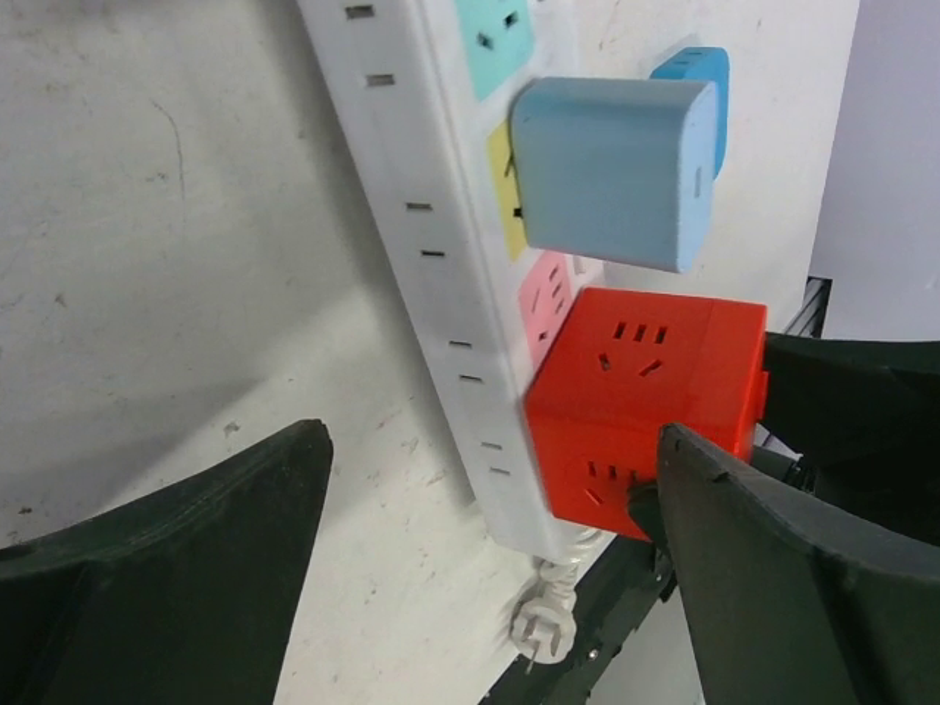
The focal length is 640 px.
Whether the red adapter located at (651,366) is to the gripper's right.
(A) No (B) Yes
B
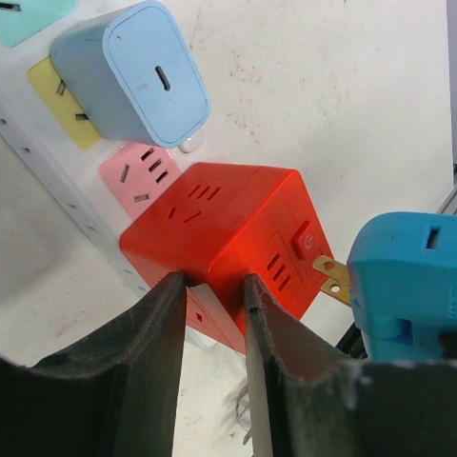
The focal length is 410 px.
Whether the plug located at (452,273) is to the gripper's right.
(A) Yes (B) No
A
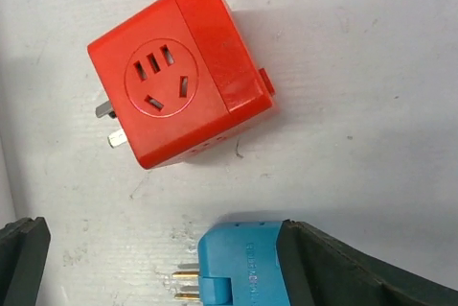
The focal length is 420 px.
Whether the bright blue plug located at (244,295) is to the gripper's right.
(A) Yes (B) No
A
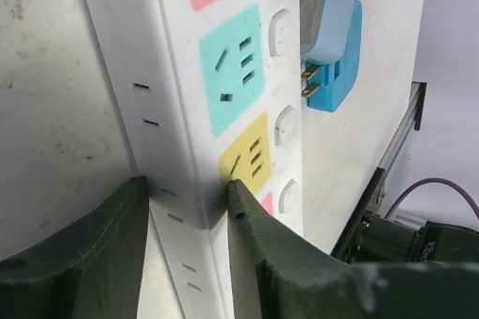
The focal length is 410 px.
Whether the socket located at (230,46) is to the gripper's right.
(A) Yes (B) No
A
